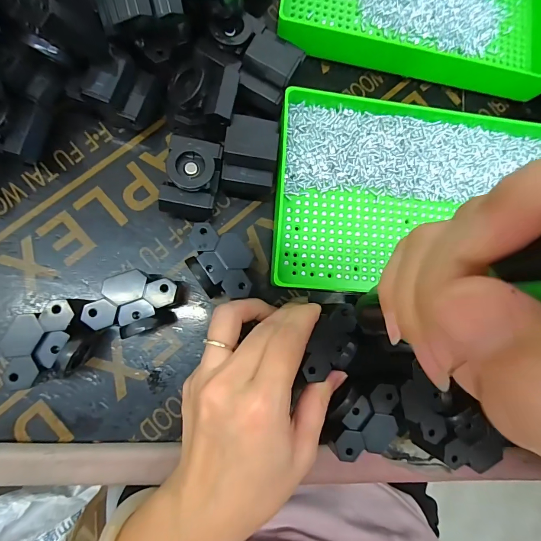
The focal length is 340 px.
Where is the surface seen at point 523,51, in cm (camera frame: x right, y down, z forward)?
(23.5, -20.4, 31.3)

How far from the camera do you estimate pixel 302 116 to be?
0.858 feet

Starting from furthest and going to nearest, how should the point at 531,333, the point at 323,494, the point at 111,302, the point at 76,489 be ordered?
the point at 76,489, the point at 323,494, the point at 111,302, the point at 531,333

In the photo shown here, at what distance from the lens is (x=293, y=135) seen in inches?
10.30

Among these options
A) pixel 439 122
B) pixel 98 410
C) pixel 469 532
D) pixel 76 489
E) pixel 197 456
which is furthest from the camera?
pixel 469 532

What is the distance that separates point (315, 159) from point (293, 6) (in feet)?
0.465

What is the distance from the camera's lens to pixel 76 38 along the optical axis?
21.2 cm

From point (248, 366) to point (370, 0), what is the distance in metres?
0.321

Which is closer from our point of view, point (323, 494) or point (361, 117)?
point (361, 117)

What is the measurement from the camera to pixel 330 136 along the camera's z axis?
10.32 inches

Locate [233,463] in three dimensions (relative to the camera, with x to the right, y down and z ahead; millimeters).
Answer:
(-19, 101, 176)

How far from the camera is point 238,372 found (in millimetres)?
187

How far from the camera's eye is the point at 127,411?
244 millimetres

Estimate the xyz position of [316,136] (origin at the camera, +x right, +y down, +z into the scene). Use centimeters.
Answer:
(3.5, -10.4, 26.1)

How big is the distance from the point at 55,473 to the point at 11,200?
0.196 metres

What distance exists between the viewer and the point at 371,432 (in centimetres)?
22.3

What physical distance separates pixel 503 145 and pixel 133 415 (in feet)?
1.193

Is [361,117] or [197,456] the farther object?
[361,117]

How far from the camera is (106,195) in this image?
25.8 centimetres

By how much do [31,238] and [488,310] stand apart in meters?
0.285

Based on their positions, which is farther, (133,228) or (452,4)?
(452,4)

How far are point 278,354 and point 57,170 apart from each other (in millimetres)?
219

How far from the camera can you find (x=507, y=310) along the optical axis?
0.075 m
